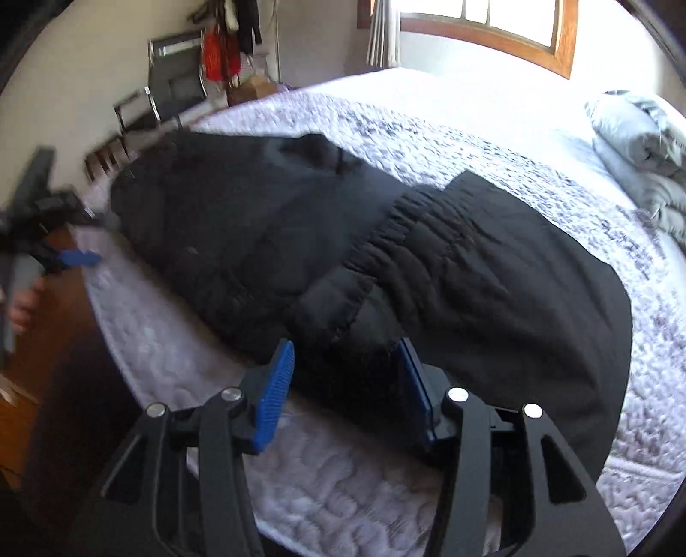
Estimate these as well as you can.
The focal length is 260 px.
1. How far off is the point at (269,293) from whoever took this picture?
17.3 centimeters
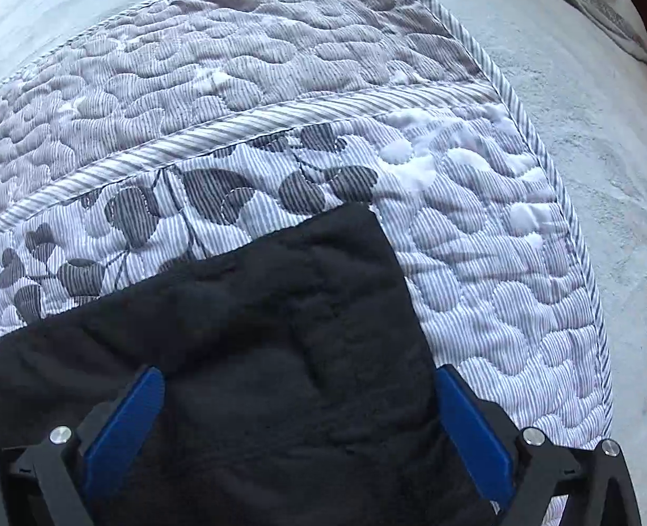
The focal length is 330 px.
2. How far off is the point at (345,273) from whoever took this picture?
11.5 centimeters
